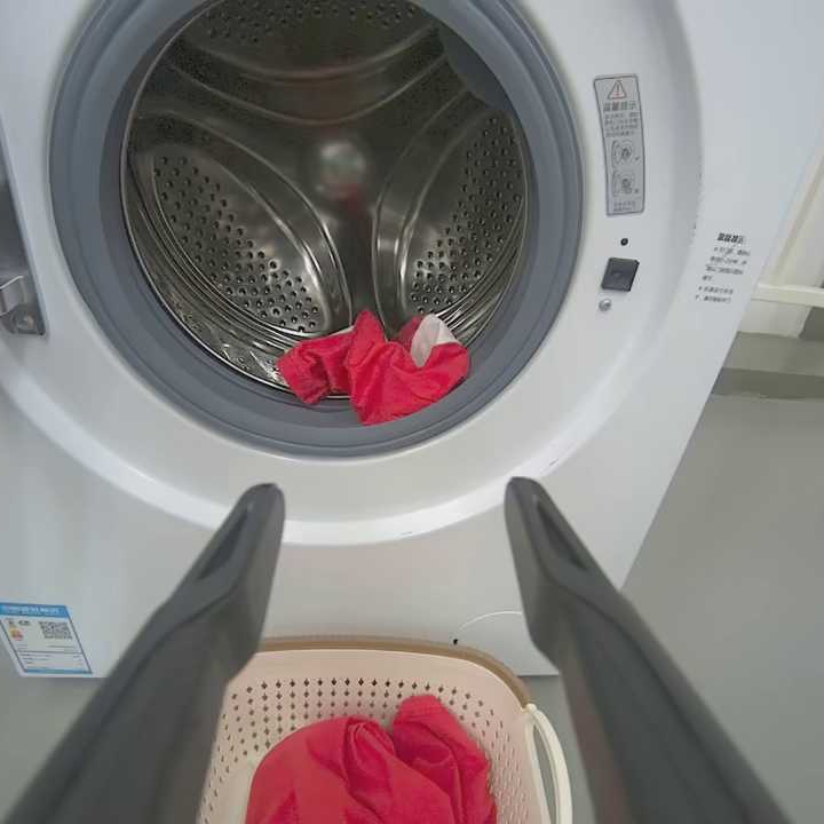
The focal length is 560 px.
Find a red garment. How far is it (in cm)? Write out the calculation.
Pixel: (348, 774)
Edges: (263, 759), (488, 759)
Size in the image = 488 − 263 = 225 px
Physical size ≈ 19.4 cm
Depth = focal length × physical size / size in the image = 560 × 19.4 / 225 = 48.3 cm
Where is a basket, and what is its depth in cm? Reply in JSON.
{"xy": [313, 679], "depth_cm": 49.3}
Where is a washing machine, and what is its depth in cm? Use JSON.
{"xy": [42, 204], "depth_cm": 32.4}
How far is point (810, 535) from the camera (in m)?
0.913
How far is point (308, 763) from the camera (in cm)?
44.2
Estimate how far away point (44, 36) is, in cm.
27.9
